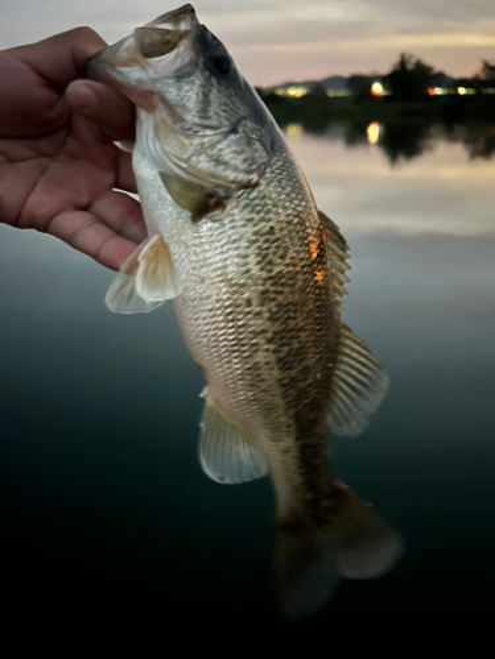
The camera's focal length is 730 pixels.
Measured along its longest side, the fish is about 0.315m.
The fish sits 0.373m from the camera.
